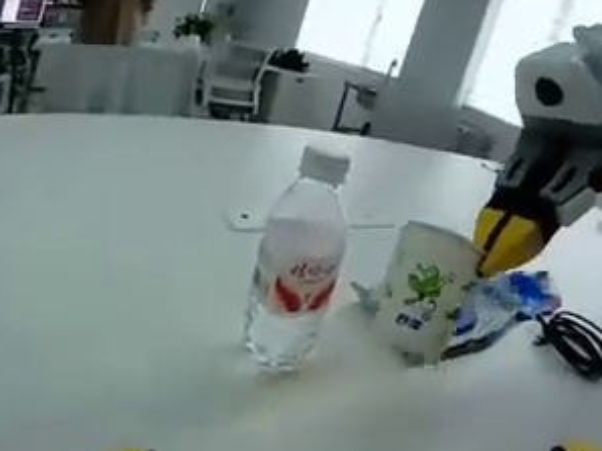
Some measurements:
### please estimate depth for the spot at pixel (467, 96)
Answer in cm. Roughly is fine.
288 cm.

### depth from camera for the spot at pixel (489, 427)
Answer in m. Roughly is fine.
0.31 m.

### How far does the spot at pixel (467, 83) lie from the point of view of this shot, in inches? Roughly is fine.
112 in.

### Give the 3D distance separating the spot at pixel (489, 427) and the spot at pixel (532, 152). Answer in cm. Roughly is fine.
23 cm.

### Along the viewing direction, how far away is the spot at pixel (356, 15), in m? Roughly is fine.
3.89 m.

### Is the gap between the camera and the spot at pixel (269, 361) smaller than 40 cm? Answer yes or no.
Yes.

